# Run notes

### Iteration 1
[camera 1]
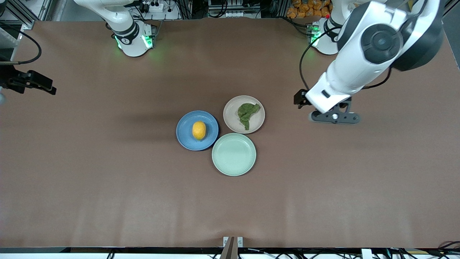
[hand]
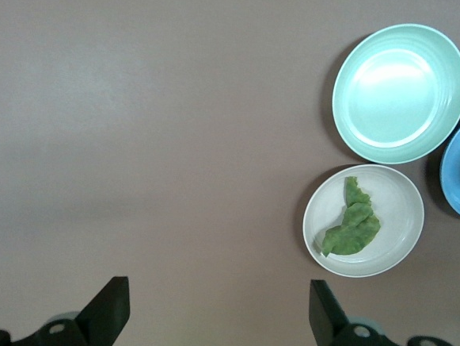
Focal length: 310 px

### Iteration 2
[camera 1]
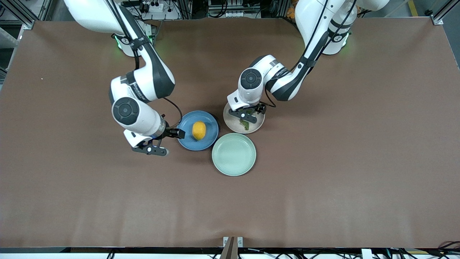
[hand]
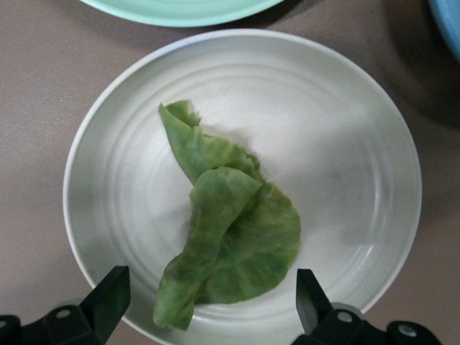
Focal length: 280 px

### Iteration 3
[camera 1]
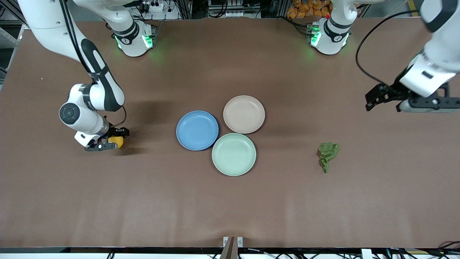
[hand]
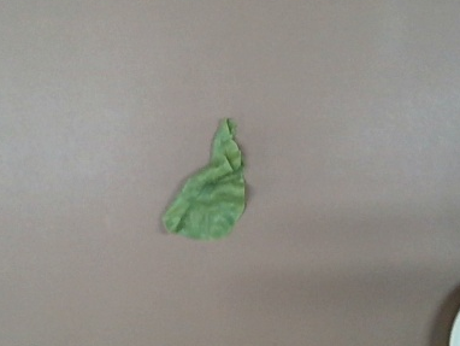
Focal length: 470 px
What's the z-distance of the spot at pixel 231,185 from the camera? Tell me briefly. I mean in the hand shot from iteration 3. Somewhere near 55.1 centimetres.
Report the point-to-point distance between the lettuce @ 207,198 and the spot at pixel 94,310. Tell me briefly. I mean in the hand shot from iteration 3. About 19.5 centimetres, straight-line.
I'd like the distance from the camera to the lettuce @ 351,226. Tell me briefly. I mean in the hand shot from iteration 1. Approximately 48.6 centimetres.
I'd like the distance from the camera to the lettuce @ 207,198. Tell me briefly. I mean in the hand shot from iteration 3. Looks like 55.4 centimetres.
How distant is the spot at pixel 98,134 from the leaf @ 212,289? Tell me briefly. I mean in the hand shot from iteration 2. Straight line: 11.7 centimetres.
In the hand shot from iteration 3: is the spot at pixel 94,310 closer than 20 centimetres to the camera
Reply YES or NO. NO.
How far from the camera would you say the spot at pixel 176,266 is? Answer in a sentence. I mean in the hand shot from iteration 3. The depth is 55.9 centimetres.
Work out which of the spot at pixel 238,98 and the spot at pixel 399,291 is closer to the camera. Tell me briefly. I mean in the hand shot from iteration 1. Should be the spot at pixel 238,98.
